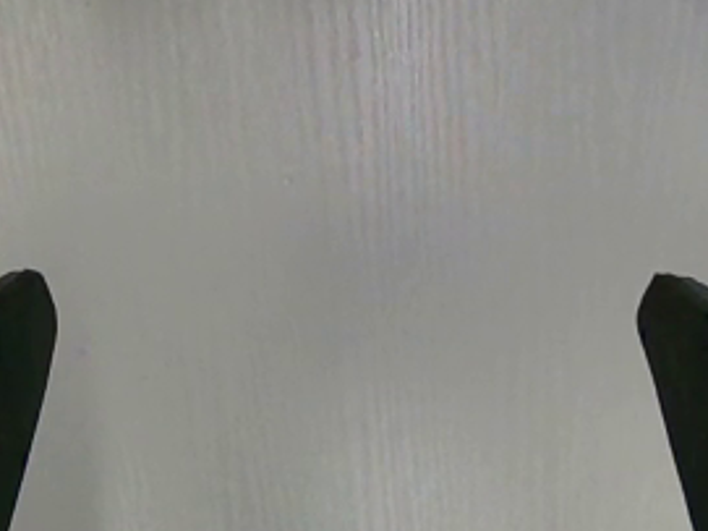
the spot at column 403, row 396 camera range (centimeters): 30.6
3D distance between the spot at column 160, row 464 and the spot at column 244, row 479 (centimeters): 2.6
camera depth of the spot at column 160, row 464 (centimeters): 30.5
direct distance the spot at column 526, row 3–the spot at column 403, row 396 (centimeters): 12.2
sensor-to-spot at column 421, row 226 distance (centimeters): 27.5
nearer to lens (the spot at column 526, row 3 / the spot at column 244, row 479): spot at column 526, row 3
